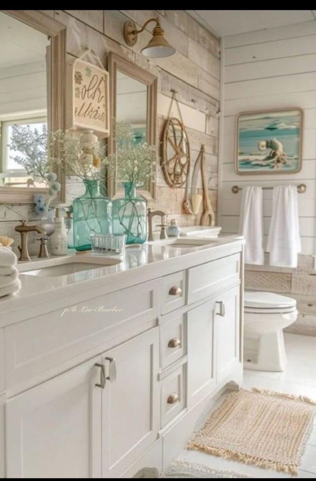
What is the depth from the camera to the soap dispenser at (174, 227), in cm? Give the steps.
Edge pixels: (173, 218), (173, 237)
Physical size across the line of sight ≈ 11.0 cm
Size in pixels = 237 - 218 = 19 px
Focal length ≈ 430 px
Depth = focal length × physical size / size in pixels = 430 × 11.0 / 19 = 248.9 cm
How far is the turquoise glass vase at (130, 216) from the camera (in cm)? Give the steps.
Edge pixels: (130, 181), (129, 244)
Physical size across the line of sight ≈ 30.6 cm
Size in pixels = √((130 - 129)² + (244 - 181)²) = 63 px
Depth = focal length × physical size / size in pixels = 430 × 30.6 / 63 = 208.9 cm
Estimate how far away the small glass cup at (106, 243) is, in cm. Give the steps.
Edge pixels: (91, 243), (125, 243)
Physical size across the line of sight ≈ 13.9 cm
Size in pixels = 125 - 91 = 34 px
Depth = focal length × physical size / size in pixels = 430 × 13.9 / 34 = 175.8 cm
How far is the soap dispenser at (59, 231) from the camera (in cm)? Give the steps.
Edge pixels: (58, 207), (59, 255)
Physical size across the line of sight ≈ 19.4 cm
Size in pixels = √((59 - 58)² + (255 - 207)²) = 48 px
Depth = focal length × physical size / size in pixels = 430 × 19.4 / 48 = 173.8 cm
